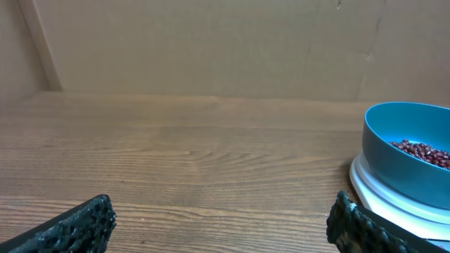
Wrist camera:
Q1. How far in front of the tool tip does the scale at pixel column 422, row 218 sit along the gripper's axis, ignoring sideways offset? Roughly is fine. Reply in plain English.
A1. For the fingertips to be even with the scale, the arm must advance 113 millimeters.

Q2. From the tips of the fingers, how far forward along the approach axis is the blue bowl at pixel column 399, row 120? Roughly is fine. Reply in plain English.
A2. Along the gripper's pointing direction, the blue bowl lies ahead of the fingertips by 247 millimeters.

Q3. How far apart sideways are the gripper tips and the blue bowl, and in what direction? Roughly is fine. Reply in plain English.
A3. The lateral offset of the blue bowl from the gripper fingertips is 267 millimeters right.

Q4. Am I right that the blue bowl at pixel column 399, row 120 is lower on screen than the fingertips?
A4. No.

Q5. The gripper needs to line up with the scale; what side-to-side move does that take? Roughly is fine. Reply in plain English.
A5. The left/right gap between the gripper fingers and the scale measures 223 millimeters right.

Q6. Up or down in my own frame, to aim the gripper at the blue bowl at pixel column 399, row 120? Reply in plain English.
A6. In the gripper's own frame, pointing straight at the blue bowl at pixel column 399, row 120 requires the gripper to move down.

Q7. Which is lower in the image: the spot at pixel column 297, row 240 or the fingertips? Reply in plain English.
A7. The spot at pixel column 297, row 240 is lower in the image.

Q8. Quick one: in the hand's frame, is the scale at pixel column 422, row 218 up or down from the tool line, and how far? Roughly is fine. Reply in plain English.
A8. For the arm to point straight at the scale at pixel column 422, row 218, its up/down shift in the tool frame is 133 millimeters down.

